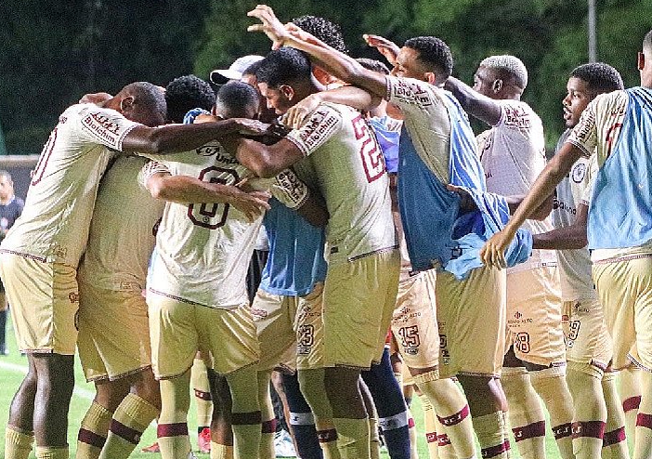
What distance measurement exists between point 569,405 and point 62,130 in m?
3.29

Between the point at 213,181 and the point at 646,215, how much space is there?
7.16ft

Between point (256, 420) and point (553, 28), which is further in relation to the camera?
point (553, 28)

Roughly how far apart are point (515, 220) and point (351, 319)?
1071 millimetres

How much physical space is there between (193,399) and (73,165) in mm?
14645

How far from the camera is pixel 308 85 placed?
16.0 m

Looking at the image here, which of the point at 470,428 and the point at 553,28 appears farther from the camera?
the point at 553,28

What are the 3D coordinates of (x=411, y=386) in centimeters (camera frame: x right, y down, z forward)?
(58, 105, 2084)

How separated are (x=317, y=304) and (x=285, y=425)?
6.09 m

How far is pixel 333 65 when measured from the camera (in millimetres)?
15273

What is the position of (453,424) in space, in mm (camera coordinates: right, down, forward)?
(682, 1039, 16619)

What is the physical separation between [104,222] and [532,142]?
260cm

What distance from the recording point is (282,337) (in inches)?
644

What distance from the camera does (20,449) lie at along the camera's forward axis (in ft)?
53.0

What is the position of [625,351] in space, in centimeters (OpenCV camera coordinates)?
(154, 63, 1596)

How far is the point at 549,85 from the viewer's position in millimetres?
76370

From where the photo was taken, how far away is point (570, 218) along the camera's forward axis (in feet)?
59.7

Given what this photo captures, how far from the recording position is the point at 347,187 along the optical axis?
51.7 ft

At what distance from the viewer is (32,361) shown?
52.7 feet

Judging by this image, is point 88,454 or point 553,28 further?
point 553,28

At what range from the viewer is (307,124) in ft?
50.6
